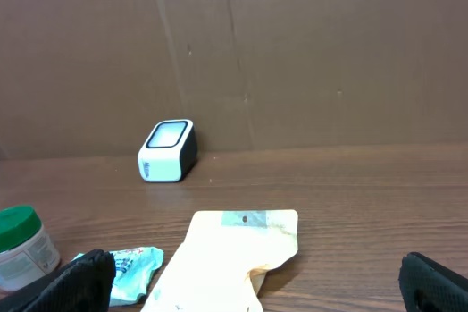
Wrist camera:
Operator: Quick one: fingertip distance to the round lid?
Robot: About 38.0 cm.
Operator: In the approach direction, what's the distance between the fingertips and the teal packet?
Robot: About 18.6 cm.
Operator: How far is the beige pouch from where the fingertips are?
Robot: About 26.3 cm.
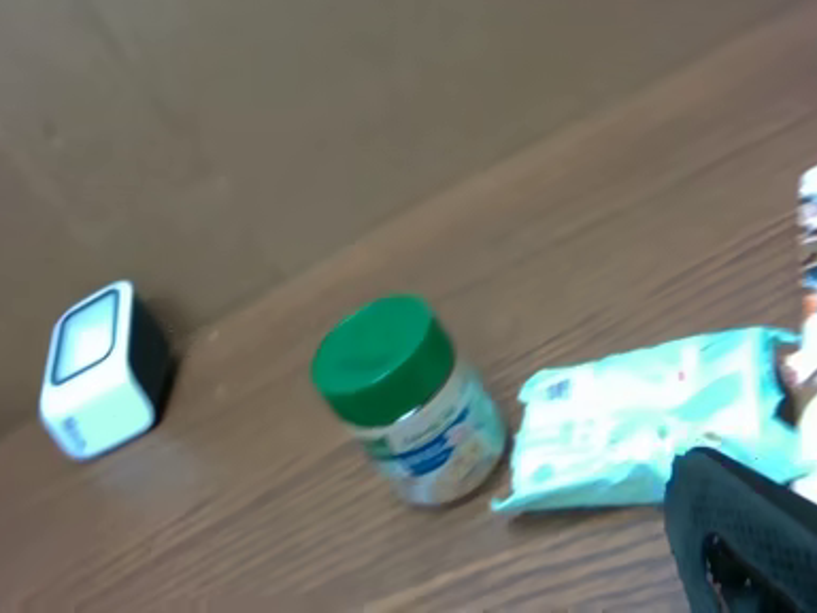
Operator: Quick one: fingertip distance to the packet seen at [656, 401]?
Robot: About 23.3 cm.
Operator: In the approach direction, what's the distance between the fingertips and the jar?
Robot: About 17.2 cm.
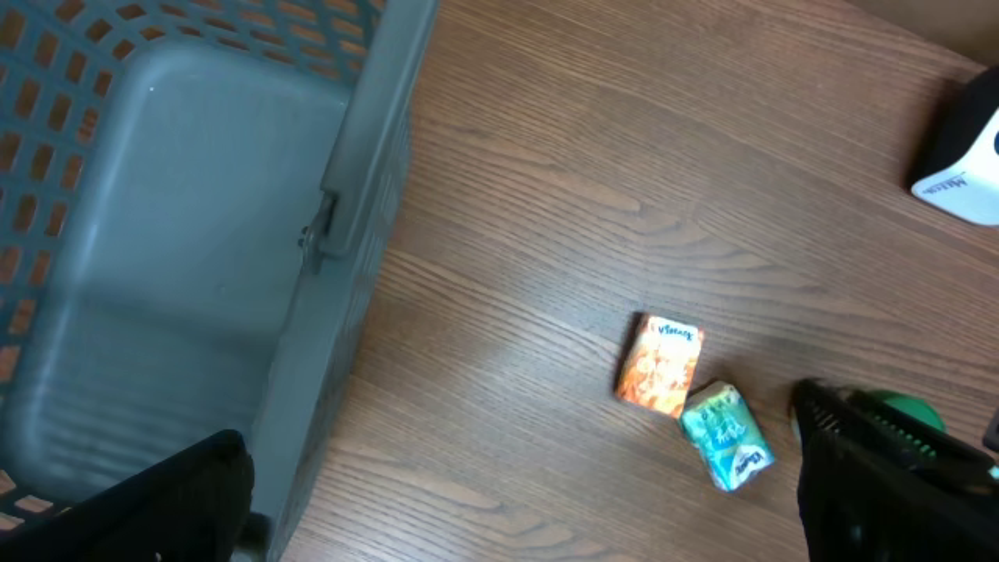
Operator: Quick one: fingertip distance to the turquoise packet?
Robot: About 36.9 cm.
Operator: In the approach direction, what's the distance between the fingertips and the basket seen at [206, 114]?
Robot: About 35.4 cm.
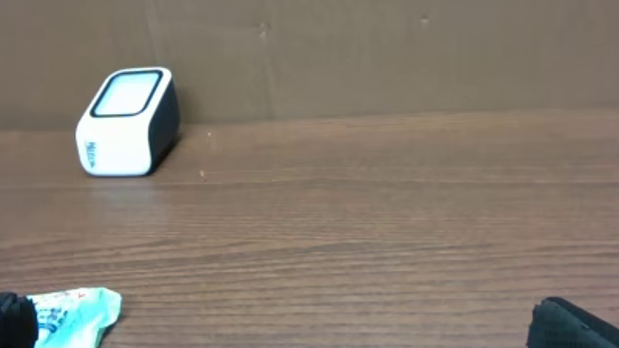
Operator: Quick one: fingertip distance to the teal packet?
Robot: About 29.7 cm.
